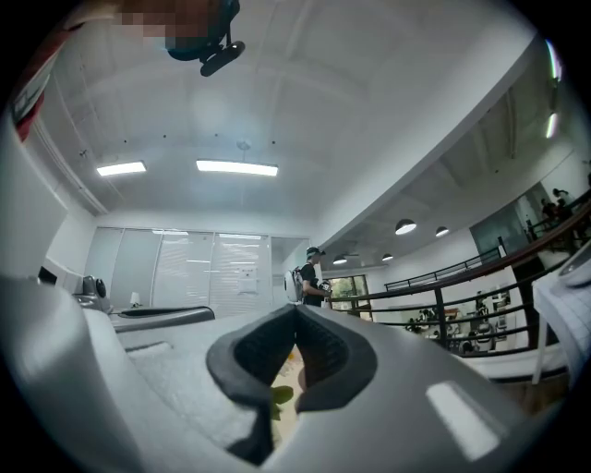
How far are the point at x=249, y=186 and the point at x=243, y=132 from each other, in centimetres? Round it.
115
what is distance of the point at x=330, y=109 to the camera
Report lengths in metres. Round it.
1.87
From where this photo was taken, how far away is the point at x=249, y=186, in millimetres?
2961
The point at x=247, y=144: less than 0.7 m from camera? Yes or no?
no
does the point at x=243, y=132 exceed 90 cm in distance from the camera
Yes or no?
yes
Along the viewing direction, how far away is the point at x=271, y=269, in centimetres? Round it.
269
